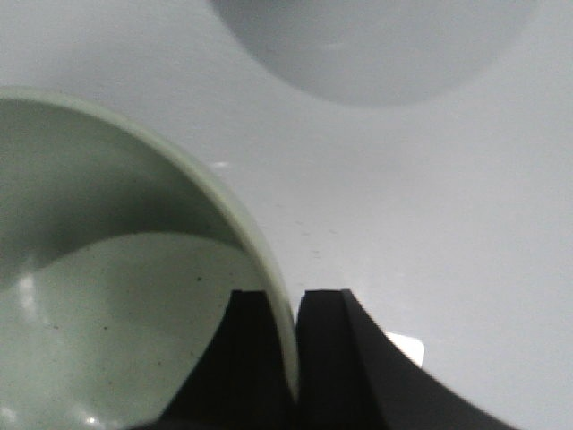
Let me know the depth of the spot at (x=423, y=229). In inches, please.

8.7 in

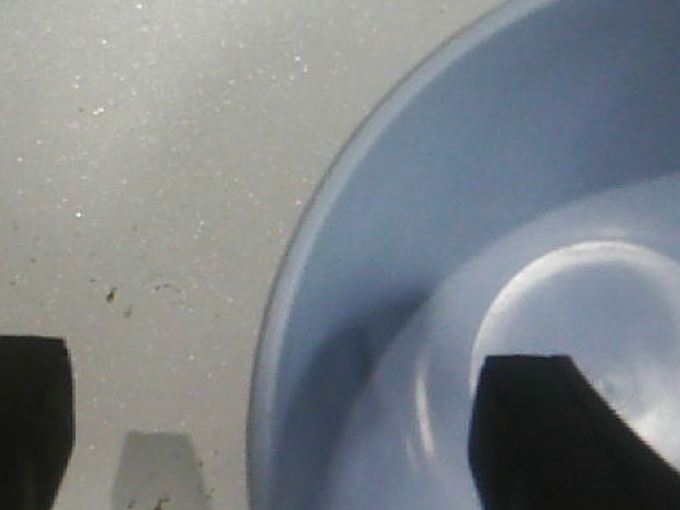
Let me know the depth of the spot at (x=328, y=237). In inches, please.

4.6 in

